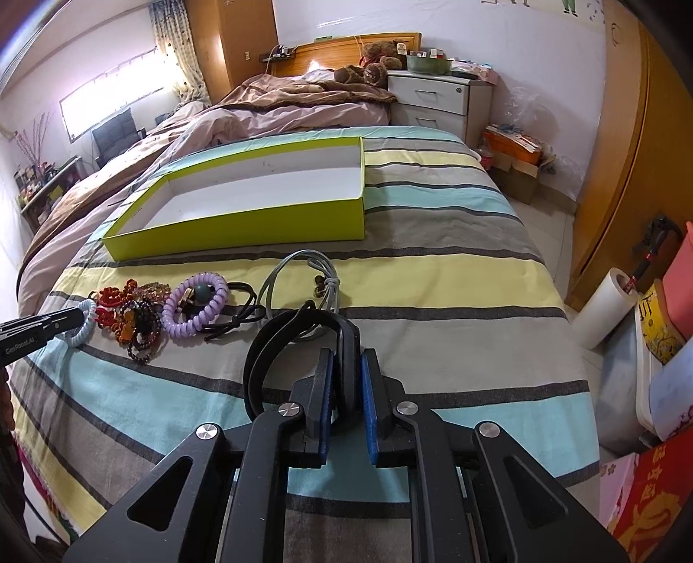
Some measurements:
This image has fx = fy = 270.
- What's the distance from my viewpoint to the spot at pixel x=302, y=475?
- roughly 9.4cm
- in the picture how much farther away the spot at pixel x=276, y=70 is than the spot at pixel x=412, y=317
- roughly 153.4cm
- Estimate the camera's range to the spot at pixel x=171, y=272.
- roughly 19.3cm
